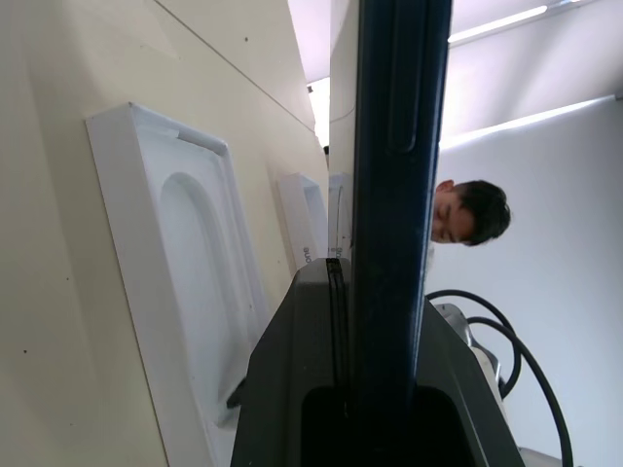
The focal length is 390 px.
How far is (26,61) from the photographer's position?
14.6 cm

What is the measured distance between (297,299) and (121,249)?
0.128m

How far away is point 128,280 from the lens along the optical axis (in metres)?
0.169

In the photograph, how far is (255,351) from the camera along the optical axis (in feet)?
0.212

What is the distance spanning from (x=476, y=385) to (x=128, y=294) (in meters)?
0.152

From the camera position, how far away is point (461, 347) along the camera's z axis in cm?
6.9

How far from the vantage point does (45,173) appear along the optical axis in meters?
0.141

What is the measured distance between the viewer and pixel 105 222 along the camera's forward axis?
0.167 m

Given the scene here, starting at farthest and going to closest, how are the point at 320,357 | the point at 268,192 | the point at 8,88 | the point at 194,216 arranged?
the point at 268,192 → the point at 194,216 → the point at 8,88 → the point at 320,357

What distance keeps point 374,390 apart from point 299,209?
0.387 metres

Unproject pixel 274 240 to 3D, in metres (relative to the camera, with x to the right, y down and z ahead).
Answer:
(-0.038, 0.006, 0.383)

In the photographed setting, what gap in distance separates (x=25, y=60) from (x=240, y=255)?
0.527 feet

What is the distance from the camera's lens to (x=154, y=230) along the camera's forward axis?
6.68 inches

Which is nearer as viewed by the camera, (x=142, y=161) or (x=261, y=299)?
(x=142, y=161)

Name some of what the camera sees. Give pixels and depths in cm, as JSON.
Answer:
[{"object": "person", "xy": [467, 211], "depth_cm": 97.0}]

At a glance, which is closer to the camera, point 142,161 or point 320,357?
point 320,357

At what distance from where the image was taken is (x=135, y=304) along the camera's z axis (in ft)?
0.554

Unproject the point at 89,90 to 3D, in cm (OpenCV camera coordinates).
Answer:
(-10.4, -6.7, 17.6)
